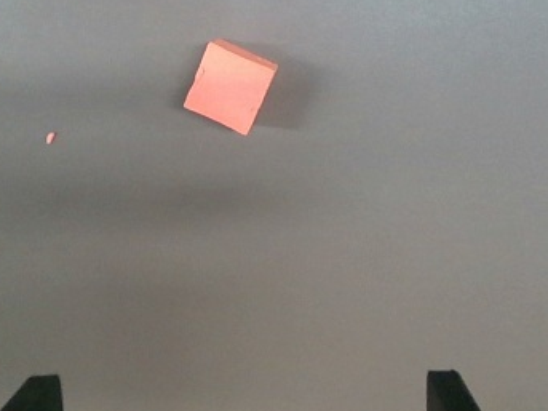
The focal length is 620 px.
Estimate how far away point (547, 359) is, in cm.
61.9
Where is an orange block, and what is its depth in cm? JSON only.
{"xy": [230, 87], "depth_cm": 52.0}
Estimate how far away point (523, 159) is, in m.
0.57
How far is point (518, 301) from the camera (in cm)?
60.8
